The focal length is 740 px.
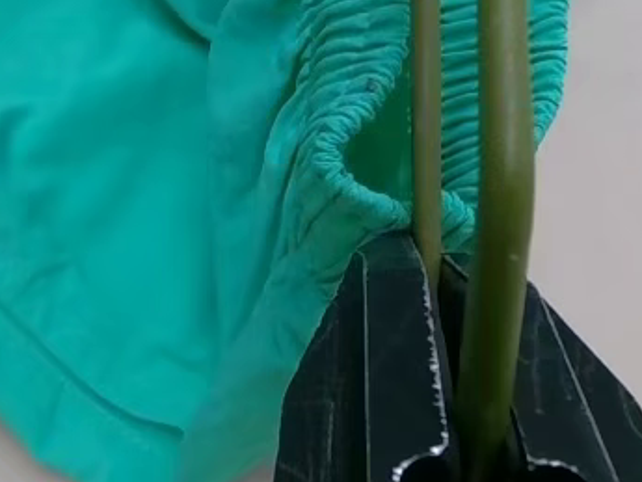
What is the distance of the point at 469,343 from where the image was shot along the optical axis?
6.4 centimetres

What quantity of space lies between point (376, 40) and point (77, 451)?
10.6 centimetres

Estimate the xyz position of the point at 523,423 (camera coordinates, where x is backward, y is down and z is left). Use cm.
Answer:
(-6.1, 1.5, -1.7)

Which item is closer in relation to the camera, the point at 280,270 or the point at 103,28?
the point at 280,270

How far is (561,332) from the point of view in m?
0.07

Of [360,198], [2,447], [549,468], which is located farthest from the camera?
[2,447]

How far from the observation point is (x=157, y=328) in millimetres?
170

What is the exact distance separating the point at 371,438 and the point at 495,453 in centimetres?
1.2

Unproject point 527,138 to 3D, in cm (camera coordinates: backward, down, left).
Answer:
(-6.1, -0.9, -1.7)

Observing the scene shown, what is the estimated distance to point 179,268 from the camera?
6.94 inches

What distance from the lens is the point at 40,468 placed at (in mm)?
150

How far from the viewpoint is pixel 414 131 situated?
0.288 feet

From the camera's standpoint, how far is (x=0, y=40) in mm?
188

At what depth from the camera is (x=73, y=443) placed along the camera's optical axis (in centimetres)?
15.5

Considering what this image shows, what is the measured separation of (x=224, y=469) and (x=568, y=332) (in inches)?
3.85

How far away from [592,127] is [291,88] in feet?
0.42

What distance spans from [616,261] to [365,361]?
0.15 m

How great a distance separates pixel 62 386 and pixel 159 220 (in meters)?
0.04

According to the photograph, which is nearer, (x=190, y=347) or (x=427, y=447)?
(x=427, y=447)

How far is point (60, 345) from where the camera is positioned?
0.535 ft

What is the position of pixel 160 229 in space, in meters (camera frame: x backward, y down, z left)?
(-0.179, -0.003, 0.038)

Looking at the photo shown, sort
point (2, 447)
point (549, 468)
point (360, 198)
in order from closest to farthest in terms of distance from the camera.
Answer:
point (549, 468), point (360, 198), point (2, 447)

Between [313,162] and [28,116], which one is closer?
[313,162]
